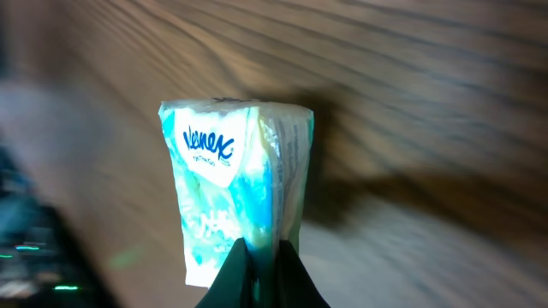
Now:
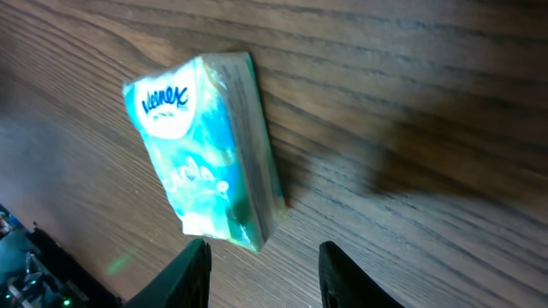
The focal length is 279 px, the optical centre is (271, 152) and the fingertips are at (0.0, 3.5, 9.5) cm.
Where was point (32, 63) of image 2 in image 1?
[104, 52]
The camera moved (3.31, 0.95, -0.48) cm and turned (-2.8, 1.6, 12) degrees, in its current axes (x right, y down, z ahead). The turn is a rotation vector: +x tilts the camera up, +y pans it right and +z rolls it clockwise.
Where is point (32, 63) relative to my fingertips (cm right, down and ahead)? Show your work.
Match in image 1: (104, 52)
Lens distortion: small
With the camera's turn undone = (104, 52) rotated by (2.8, -1.6, -12) degrees = (71, 74)
Parallax in x = 71 - 32 = 39 px
Pixels from centre = 71 - 271 = -200 px
Depth = (focal length × move right - pixels from centre × move ahead) / parallax = (279 × 3.31 - (-200) × (-0.48)) / 39 = (923.49 - 96) / 39 = 827.49 / 39 = 21.2 cm
Right of the camera ≈ -18.4 cm
Down from the camera ≈ -6.9 cm
From the fingertips = (right, down, depth) - fingertips = (-18.4, -6.9, 21.2) - (0.0, 3.5, 9.5) = (-18.4, -10.4, 11.7) cm
Would closing now pinch that exact spot? no
